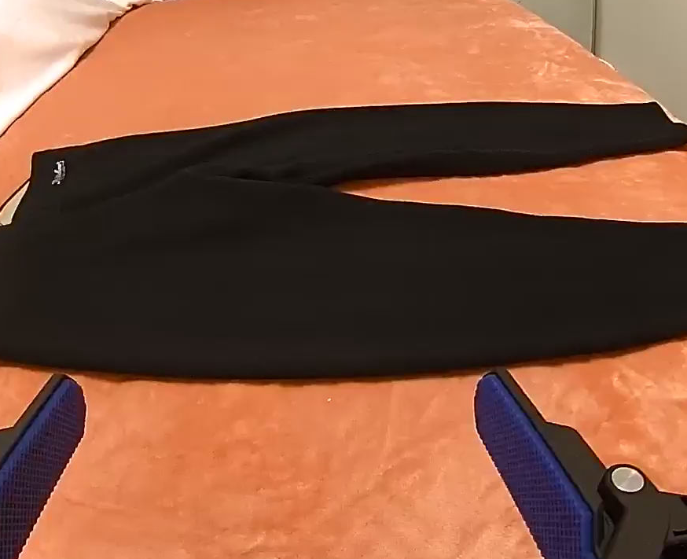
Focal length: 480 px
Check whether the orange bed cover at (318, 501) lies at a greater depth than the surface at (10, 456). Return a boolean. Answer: True
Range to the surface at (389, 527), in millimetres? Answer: Roughly 238 millimetres.
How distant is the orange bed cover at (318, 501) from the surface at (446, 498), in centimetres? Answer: Around 7 centimetres, point to point.
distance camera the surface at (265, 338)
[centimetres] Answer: It's about 33 centimetres away.
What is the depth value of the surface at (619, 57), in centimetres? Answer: It's about 189 centimetres away.
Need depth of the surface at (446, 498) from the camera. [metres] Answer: Looks like 0.25 metres.
